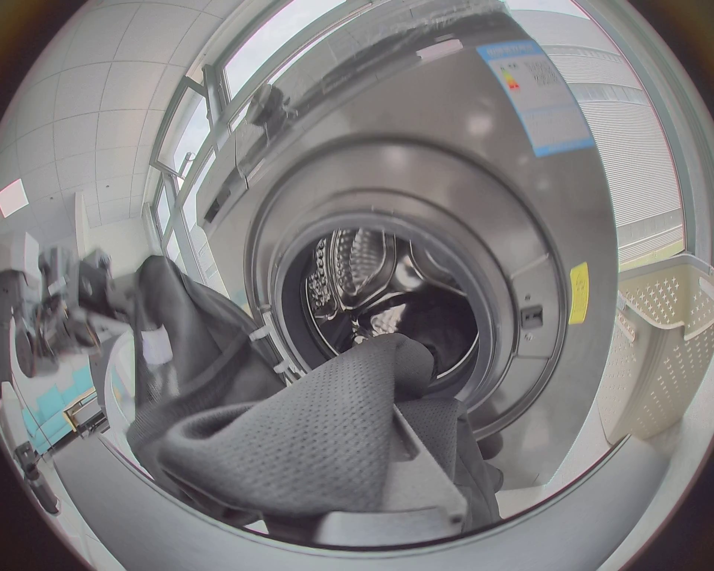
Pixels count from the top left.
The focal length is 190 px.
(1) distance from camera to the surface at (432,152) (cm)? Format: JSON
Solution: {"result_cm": 13.6}
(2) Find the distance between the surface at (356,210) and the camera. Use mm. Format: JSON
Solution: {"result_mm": 187}
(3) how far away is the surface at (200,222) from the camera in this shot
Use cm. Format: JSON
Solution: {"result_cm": 32.2}
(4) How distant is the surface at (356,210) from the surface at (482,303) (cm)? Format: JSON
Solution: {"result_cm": 15.2}
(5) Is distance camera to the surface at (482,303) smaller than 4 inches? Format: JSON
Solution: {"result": false}
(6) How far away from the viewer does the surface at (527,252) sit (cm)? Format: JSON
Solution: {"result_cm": 12.9}
